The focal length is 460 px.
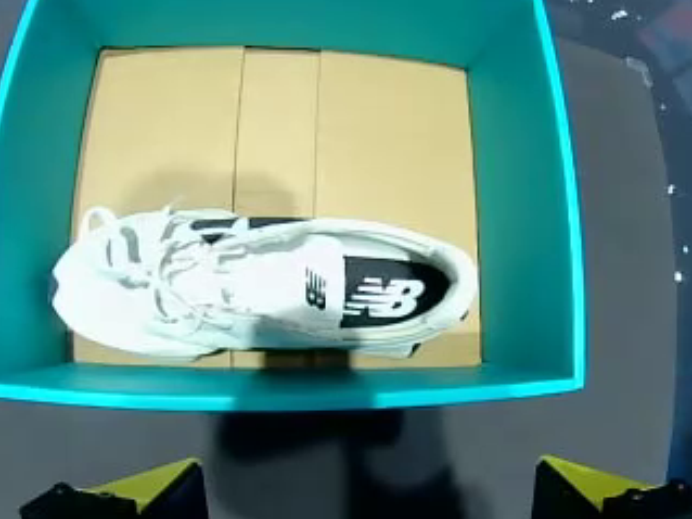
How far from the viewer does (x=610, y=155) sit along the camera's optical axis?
1.478ft

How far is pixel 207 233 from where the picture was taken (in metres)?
0.279

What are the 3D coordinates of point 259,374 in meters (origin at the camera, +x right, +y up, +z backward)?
(-0.061, -0.079, -0.311)

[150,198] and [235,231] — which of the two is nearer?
[235,231]

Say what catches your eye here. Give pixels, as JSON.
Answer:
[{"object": "shoebox", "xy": [274, 387]}]

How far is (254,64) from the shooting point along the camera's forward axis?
38.4cm

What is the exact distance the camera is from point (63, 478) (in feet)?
1.022

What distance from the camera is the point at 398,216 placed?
1.273ft

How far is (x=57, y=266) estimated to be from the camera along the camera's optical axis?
0.908 ft

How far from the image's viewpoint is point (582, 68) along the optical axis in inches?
18.23

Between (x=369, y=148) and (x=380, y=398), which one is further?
(x=369, y=148)

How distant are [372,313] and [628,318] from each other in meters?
0.302

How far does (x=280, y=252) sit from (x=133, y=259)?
98 millimetres

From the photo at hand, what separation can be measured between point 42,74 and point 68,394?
0.227 meters

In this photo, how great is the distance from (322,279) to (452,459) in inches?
8.69

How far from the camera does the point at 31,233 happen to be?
271 millimetres

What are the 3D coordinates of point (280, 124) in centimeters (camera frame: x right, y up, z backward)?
(-5.6, 11.6, -38.1)

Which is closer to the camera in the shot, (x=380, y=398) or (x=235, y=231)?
(x=380, y=398)
